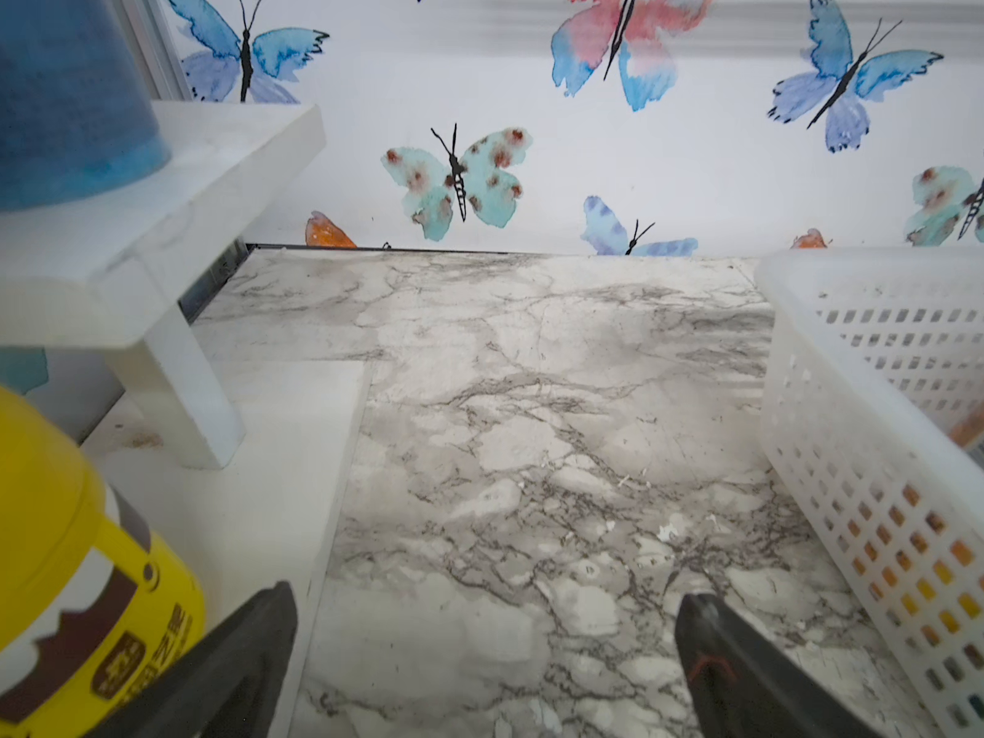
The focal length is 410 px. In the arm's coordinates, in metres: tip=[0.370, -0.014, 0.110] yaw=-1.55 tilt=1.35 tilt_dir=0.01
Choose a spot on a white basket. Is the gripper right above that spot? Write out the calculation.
White basket: pixel (903, 331)
Going straight down, the gripper lands at: (477, 730)
Error right in the picture ≈ 0.244 m
Error up in the picture ≈ 0.158 m
Picture right, in the arm's axes = (cos(yaw), sin(yaw)) = (cos(-1.55), sin(-1.55)) = (0.021, -1.000)
Picture up, in the arm's axes = (-sin(yaw), cos(yaw)) = (1.000, 0.021)
Move = error right × picture right + error up × picture up = 0.244 × (0.021, -1.000) + 0.158 × (1.000, 0.021) = (0.163, -0.241) m
New position = tip + move = (0.370, -0.014) + (0.163, -0.241) = (0.533, -0.255) m
Distance to move = √(0.163² + (-0.241)²) = 0.291 m
Lined up (within 0.02 m)? 0.291 ≥ 0.02, so no
